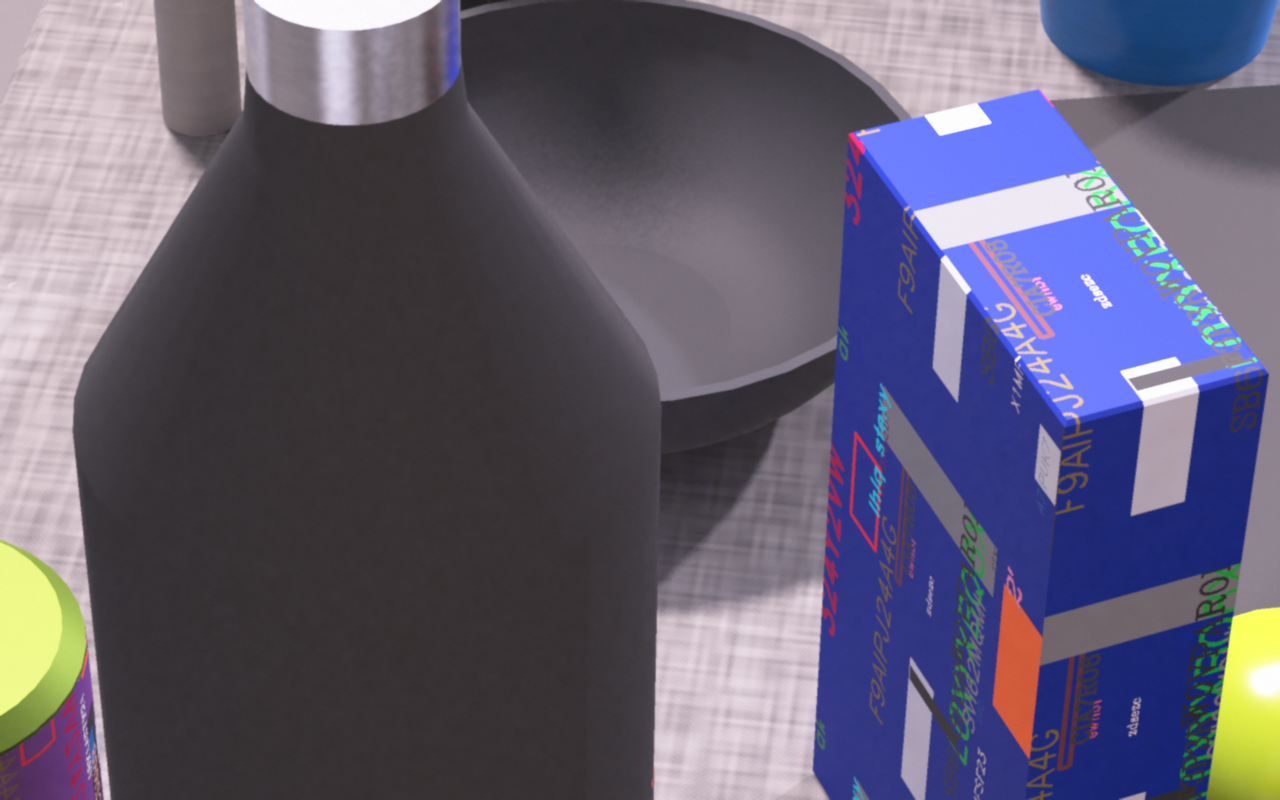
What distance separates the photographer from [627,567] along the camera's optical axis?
600mm

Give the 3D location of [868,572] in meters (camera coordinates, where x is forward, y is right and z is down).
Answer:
(0.808, 0.046, 0.034)

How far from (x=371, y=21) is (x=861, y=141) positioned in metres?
0.23

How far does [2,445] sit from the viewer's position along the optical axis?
95.0 centimetres

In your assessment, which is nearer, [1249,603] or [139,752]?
[139,752]

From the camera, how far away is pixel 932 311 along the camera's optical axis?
74.2cm

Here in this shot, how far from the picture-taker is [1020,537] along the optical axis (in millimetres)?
728

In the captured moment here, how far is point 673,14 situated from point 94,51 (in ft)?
0.54

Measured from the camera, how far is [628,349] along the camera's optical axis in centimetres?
60.1

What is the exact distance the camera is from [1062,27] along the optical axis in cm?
107.0

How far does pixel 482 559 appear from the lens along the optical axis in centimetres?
57.5

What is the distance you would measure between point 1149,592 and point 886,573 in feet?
0.26

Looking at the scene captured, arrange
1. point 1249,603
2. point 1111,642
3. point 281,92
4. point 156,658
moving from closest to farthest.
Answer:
point 281,92, point 156,658, point 1111,642, point 1249,603

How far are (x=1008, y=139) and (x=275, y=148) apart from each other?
9.15 inches

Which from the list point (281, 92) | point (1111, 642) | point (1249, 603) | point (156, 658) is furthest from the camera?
point (1249, 603)

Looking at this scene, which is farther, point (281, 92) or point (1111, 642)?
point (1111, 642)

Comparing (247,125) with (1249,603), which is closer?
(247,125)

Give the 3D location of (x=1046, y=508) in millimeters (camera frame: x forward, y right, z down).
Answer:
(713, 72, 19)

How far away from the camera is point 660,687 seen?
891mm

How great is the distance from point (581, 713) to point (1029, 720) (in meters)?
0.16

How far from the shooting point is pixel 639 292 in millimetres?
991

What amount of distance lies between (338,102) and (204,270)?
1.45 inches

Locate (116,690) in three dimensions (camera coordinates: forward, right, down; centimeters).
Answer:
(61.4, -8.0, 4.4)
